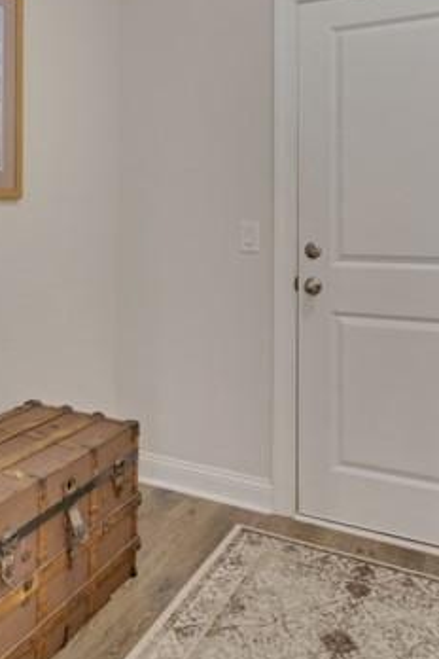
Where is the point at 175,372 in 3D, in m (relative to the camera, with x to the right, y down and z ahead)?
(-0.20, 0.17, 2.87)

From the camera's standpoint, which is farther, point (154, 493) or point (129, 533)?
point (154, 493)

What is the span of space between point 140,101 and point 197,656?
81.1 inches

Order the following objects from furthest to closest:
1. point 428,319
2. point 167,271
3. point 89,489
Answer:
point 167,271 → point 428,319 → point 89,489

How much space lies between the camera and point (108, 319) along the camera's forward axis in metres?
2.89

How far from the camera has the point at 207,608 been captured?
6.91 feet

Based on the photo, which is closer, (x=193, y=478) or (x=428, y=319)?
(x=428, y=319)

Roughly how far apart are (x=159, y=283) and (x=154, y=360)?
0.34m

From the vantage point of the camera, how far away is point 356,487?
260 cm

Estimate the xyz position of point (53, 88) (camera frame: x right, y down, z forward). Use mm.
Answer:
(-646, -939, 2392)

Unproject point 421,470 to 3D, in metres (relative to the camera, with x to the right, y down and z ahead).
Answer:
(0.71, 0.48, 2.49)

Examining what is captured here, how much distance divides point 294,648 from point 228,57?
80.7 inches

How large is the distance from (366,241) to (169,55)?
45.2 inches

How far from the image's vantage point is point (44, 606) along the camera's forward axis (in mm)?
1805

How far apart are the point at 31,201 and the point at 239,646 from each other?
1.58 metres

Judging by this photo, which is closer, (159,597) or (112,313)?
(159,597)

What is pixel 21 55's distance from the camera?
218 centimetres

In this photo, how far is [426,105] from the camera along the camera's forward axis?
225cm

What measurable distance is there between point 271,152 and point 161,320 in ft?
2.87

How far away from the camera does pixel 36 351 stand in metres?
2.47

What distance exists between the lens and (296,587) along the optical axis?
223cm

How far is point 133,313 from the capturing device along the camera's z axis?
292 cm

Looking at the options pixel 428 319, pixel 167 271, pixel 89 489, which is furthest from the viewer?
pixel 167 271
